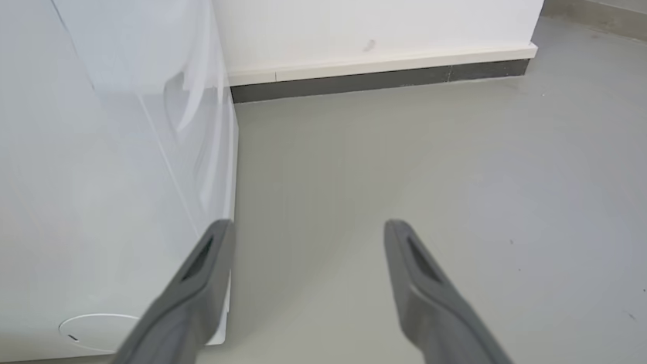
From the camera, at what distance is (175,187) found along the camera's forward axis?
34.3cm

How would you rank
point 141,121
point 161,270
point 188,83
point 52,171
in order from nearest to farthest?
point 52,171 < point 141,121 < point 161,270 < point 188,83

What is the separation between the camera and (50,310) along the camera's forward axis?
14.21 inches

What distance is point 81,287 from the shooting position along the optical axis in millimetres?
341

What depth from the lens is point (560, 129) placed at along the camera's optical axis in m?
0.80

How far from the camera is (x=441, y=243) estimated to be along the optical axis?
0.60 m

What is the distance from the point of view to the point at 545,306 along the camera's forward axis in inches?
20.46

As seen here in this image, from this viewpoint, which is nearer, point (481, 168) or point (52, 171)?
point (52, 171)

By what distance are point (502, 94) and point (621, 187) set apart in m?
0.32

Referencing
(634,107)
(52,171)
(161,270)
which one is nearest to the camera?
(52,171)

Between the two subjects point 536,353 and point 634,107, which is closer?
point 536,353

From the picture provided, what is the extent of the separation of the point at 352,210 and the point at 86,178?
46.2 centimetres

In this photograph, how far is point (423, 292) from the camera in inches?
3.39

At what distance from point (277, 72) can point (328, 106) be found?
0.14 metres

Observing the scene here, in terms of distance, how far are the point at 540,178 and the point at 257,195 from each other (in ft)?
1.67

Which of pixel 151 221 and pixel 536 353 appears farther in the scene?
pixel 536 353

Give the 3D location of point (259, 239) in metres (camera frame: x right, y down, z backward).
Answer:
(-0.107, 0.096, -0.622)

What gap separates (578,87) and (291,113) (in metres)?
0.66

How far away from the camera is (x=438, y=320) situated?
3.14 inches

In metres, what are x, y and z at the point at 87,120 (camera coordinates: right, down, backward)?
(-0.142, -0.038, -0.224)

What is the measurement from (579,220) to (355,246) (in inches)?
14.33

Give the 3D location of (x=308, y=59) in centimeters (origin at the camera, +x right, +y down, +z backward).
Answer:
(-3.6, -27.1, -86.1)

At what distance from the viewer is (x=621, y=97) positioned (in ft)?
2.84
